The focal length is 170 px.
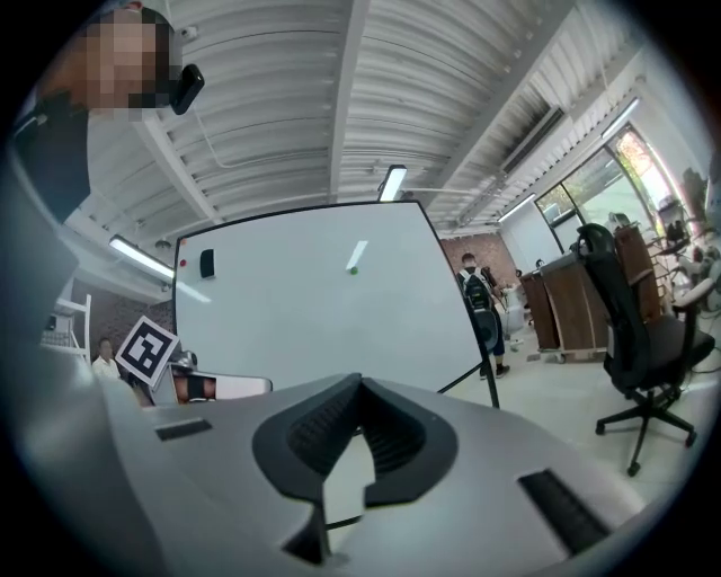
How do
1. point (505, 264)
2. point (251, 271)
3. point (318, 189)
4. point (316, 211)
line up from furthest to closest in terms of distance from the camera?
1. point (505, 264)
2. point (318, 189)
3. point (316, 211)
4. point (251, 271)

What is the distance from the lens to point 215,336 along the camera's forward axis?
1.540 ft

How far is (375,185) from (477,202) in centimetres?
257.0

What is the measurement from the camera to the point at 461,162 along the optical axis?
5.868 feet

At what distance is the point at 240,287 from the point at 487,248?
5339 mm

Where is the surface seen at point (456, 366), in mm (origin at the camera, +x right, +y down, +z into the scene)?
(417, 338, 629)

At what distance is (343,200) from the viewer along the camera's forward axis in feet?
7.368

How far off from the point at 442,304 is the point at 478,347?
0.286 metres

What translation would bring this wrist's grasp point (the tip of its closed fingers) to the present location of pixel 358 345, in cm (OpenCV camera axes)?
(0.6, 14.8, 46.6)

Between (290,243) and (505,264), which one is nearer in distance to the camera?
(290,243)

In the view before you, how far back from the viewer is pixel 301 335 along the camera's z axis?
0.540 m

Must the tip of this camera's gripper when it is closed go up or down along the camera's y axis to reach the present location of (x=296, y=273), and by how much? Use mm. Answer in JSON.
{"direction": "up", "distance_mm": 105}

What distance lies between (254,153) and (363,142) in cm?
113.4

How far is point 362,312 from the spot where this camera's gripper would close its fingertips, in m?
0.505

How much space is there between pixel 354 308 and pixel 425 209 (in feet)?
9.482

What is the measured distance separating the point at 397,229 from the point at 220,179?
1.937m

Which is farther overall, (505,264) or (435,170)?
(505,264)

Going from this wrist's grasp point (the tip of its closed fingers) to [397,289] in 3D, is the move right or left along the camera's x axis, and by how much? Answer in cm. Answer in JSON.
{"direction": "right", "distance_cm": 15.9}

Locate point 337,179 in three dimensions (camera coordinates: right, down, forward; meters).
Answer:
(-0.241, -1.199, 1.698)

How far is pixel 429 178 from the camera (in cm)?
227.9

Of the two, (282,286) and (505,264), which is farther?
(505,264)

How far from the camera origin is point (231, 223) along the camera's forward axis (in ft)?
1.963

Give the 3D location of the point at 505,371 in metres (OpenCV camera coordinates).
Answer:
(1.873, 1.075, 1.649)

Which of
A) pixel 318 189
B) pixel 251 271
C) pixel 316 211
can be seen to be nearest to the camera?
pixel 251 271

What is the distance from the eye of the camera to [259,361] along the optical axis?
48.4cm

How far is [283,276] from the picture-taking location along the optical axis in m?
0.584

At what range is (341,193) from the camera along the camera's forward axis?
6.948 ft
